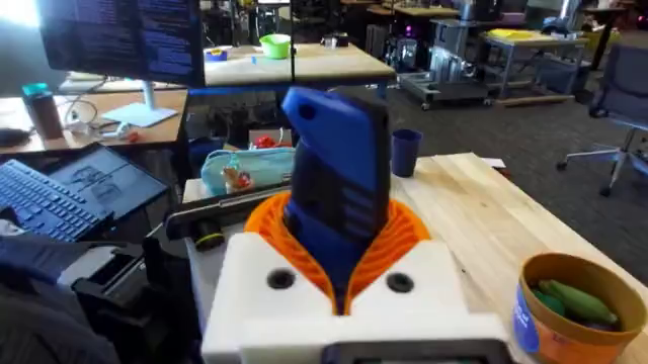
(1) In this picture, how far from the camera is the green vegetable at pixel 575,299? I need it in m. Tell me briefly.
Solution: Looks like 0.49 metres.
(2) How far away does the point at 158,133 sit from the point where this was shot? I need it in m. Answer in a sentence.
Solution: It's 1.39 metres away.
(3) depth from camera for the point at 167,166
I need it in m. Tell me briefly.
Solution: Approximately 1.61 metres.
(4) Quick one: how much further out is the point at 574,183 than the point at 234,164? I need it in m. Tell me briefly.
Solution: Around 1.99 metres, I think.
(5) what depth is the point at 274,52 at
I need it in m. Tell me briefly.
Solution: 2.56 metres, roughly.
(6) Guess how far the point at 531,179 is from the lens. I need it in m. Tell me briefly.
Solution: Looks like 2.81 metres.
